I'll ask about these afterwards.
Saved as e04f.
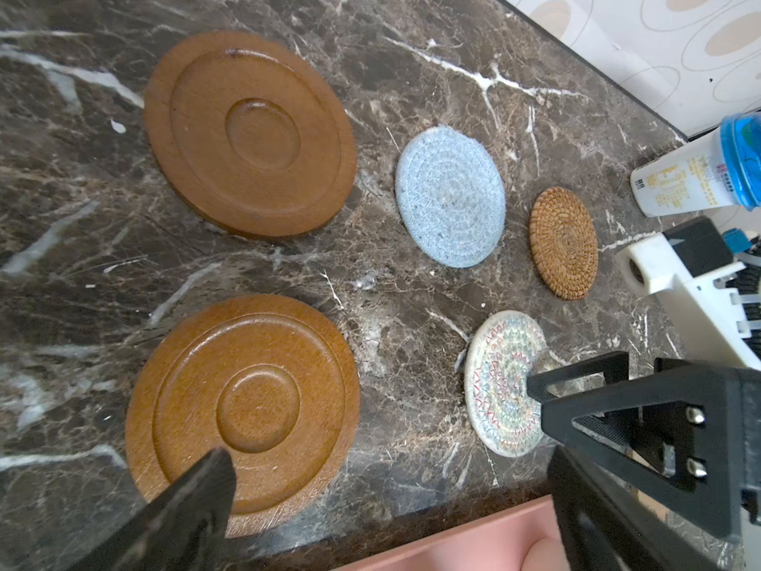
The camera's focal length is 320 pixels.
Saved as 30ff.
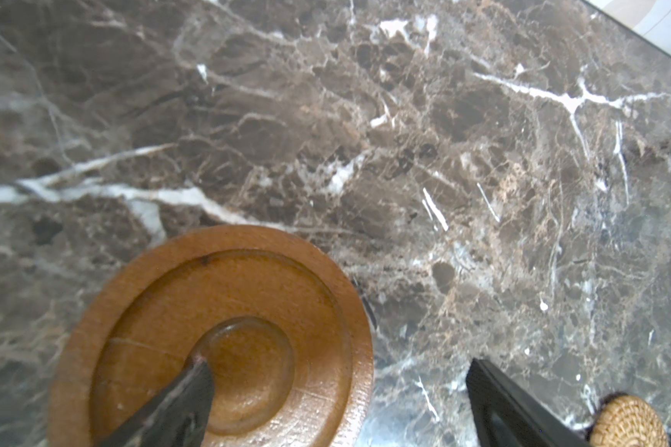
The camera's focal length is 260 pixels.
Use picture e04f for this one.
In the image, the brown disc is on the left.
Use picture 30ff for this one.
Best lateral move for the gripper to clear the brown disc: left.
